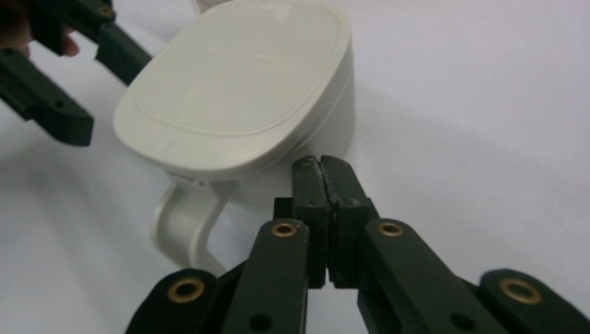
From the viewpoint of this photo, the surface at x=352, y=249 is 7.8 centimetres away.
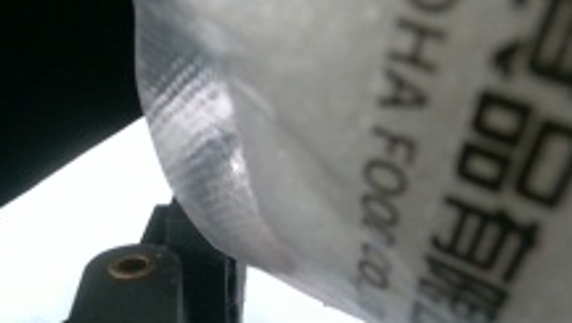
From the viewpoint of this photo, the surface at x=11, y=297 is 33.3 centimetres away.
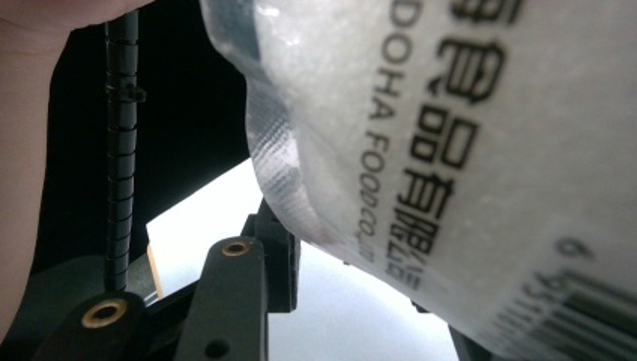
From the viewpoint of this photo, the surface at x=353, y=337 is 22.0 centimetres away.
